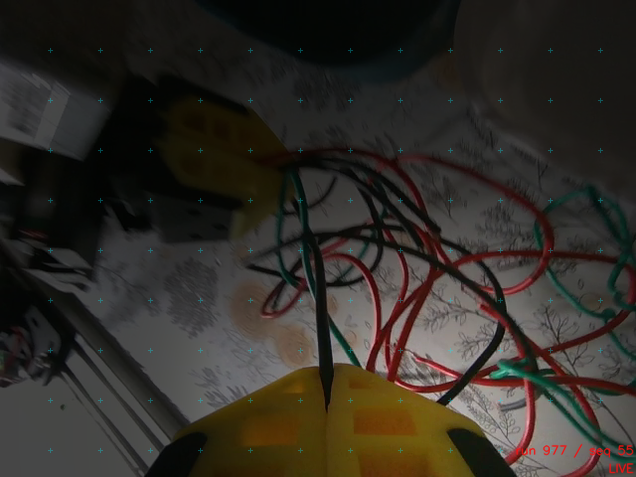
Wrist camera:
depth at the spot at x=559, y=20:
0.188m.
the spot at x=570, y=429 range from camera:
0.191m.
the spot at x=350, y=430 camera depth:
0.064m.
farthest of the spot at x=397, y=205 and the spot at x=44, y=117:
The spot at x=397, y=205.
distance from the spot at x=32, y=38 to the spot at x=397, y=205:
0.185m.
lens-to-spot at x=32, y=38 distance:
0.075m.
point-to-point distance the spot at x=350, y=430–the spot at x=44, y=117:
0.096m.
